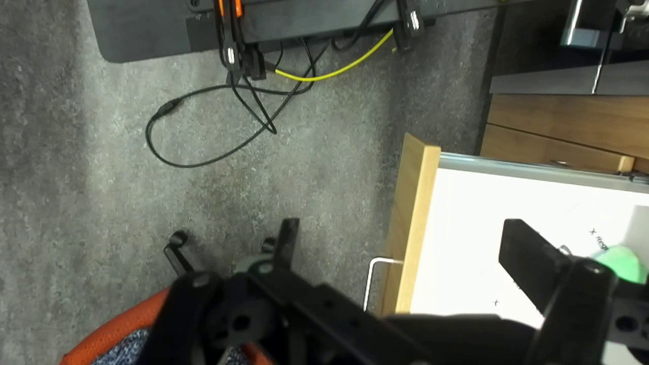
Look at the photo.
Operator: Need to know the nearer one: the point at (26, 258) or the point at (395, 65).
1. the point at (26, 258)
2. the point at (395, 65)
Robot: 2
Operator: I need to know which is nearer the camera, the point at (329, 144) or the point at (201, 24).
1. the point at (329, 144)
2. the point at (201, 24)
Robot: 2
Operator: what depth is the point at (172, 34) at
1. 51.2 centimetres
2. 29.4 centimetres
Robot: 1
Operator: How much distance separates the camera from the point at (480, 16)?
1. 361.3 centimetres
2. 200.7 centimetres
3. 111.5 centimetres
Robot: 3
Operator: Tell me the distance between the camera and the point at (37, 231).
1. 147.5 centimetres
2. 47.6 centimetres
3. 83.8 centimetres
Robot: 1
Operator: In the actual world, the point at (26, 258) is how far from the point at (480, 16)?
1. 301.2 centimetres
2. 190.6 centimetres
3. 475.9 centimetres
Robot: 2
